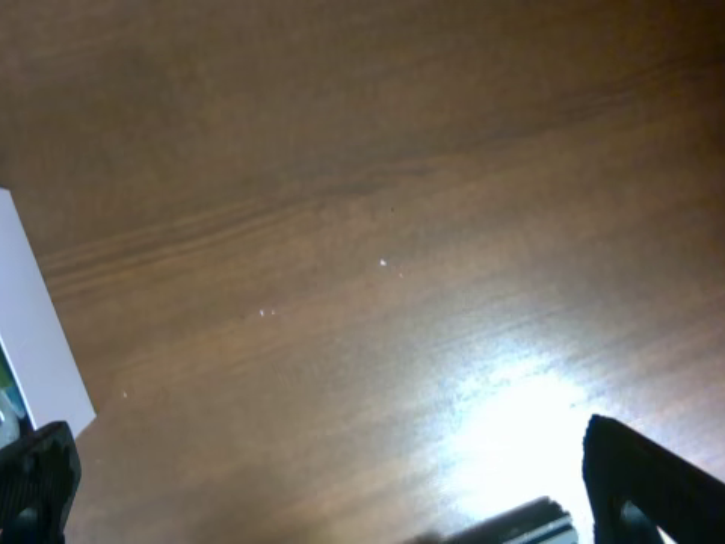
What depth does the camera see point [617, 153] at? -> Around 18.2 in.
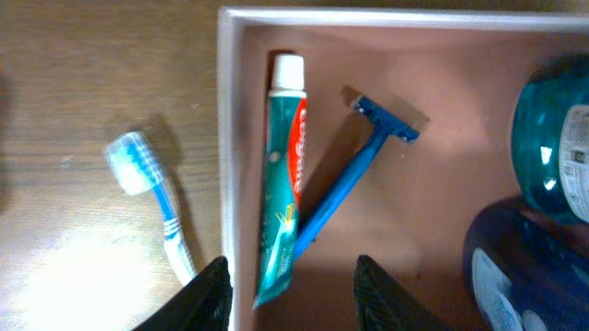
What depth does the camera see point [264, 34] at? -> Around 6.7 in.
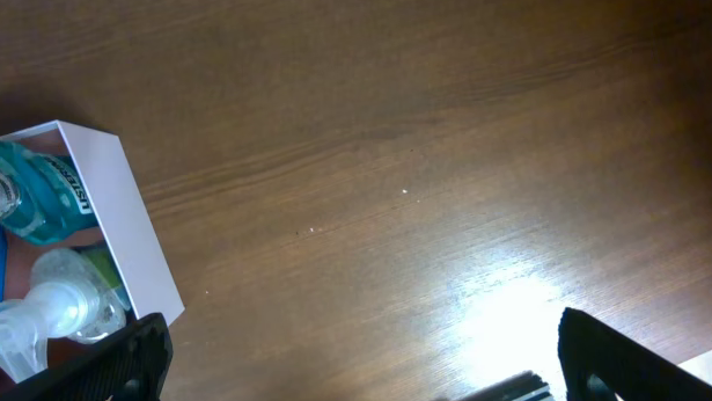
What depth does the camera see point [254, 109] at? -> Around 15.3 in.
